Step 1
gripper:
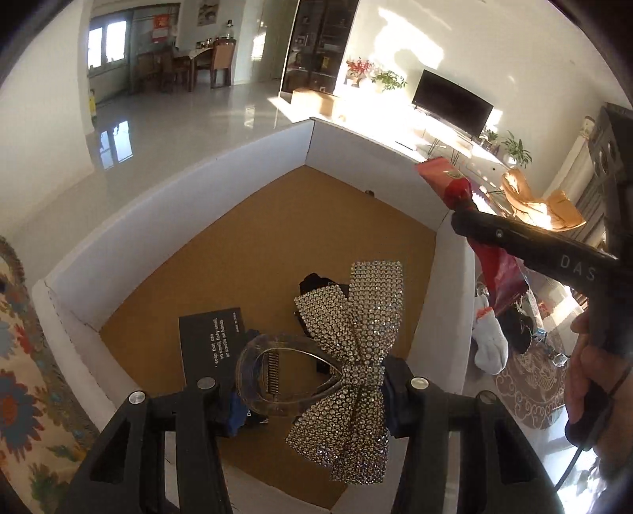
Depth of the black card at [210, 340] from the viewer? 185 mm
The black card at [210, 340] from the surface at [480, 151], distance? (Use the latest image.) 3006 mm
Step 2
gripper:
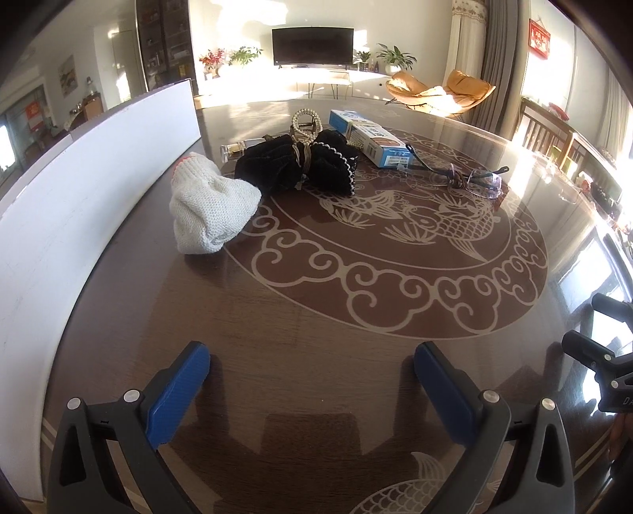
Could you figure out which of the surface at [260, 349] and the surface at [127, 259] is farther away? the surface at [127, 259]
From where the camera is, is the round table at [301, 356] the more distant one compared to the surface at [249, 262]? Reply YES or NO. NO
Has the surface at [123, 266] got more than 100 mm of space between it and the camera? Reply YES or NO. YES
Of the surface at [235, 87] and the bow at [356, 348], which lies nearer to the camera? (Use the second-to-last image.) the bow at [356, 348]
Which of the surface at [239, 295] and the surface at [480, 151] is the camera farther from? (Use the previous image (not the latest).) the surface at [480, 151]
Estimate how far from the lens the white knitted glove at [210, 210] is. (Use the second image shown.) 128 mm
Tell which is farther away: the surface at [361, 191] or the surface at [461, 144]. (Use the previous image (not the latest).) the surface at [461, 144]
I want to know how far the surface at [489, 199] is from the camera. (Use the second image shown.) 204 mm
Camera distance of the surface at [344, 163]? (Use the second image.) 171 mm
